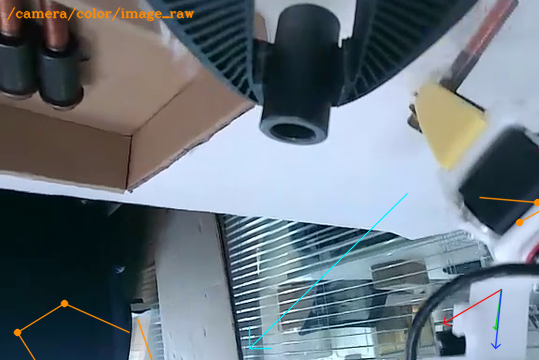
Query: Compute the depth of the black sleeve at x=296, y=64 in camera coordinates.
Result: 11.3 cm.
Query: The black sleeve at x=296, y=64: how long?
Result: 3.9 cm.
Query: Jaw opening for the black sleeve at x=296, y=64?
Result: 2.4 cm.
